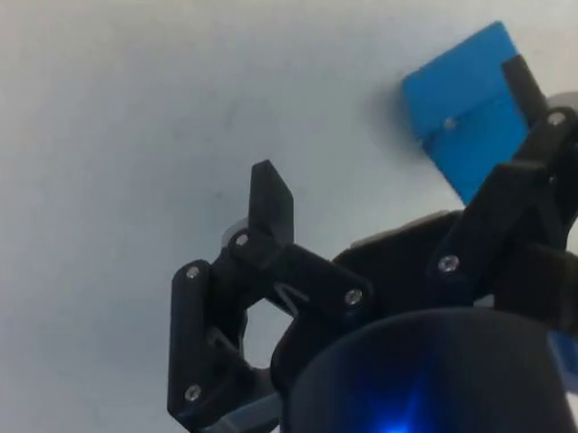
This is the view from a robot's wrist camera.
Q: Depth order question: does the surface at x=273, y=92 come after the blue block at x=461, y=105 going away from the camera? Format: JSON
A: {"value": true}
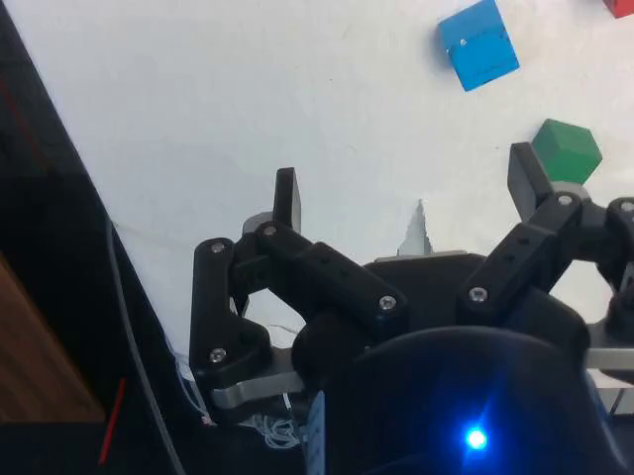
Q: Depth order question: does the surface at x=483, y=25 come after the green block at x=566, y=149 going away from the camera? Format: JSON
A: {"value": false}
